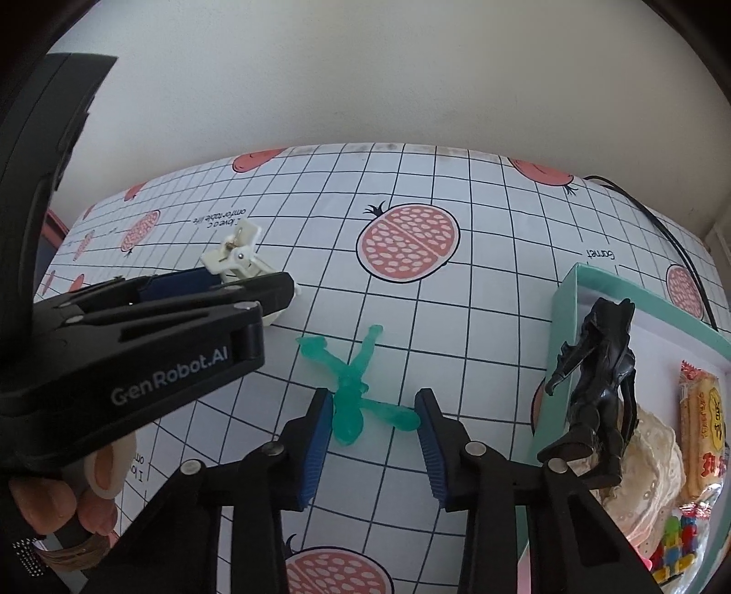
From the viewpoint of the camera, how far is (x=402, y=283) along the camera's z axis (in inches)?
6.29

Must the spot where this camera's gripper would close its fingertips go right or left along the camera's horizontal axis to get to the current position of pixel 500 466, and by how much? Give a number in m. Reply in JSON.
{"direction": "right", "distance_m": 0.038}

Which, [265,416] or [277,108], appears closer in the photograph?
[265,416]

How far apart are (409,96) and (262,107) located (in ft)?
0.525

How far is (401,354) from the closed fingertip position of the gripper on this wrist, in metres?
0.028

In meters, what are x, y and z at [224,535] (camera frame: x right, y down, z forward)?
(-0.079, 0.122, 0.106)

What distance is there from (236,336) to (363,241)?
0.402ft

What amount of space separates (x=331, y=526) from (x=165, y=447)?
0.116 m

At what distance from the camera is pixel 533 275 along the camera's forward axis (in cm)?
14.9

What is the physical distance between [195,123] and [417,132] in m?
0.285

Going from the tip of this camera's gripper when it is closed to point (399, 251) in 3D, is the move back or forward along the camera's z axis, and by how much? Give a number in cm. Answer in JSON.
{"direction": "forward", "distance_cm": 4.1}

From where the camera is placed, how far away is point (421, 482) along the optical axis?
11.0cm

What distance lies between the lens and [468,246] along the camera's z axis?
165 mm

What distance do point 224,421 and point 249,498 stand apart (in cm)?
9.5

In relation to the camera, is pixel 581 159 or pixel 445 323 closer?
pixel 445 323

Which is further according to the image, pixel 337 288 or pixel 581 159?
pixel 581 159

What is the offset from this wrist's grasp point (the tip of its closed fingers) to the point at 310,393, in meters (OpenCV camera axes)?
(-0.029, 0.002, 0.008)

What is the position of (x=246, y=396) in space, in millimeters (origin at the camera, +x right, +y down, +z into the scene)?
(-66, 43, 141)

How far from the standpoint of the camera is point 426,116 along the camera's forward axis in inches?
9.37

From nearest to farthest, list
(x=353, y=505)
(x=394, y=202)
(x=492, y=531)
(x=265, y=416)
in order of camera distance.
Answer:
1. (x=492, y=531)
2. (x=353, y=505)
3. (x=265, y=416)
4. (x=394, y=202)

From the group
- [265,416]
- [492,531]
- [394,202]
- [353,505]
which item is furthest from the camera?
[394,202]

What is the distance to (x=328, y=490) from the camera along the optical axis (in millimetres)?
112

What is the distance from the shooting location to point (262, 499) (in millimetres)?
57

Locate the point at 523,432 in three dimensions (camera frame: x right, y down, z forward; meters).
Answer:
(0.077, 0.056, 0.114)

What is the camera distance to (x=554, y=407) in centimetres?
10.3

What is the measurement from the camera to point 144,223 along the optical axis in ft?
0.799

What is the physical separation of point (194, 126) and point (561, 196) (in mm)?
427
